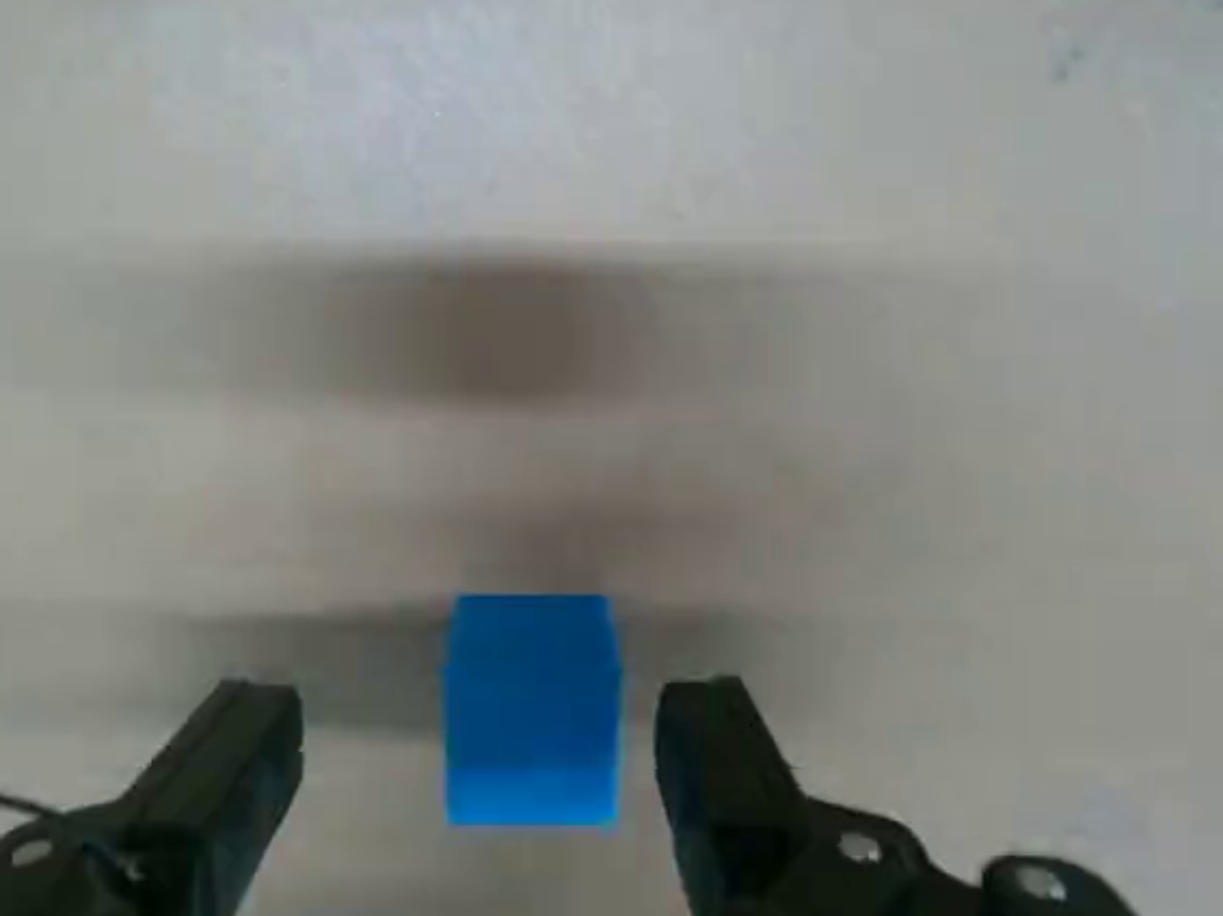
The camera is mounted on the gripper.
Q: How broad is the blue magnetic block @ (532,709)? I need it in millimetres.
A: To fit around the blue magnetic block @ (532,709), the fingers should spread 35 millimetres.
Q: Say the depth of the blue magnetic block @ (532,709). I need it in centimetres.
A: The camera is separated from the blue magnetic block @ (532,709) by 16.3 centimetres.
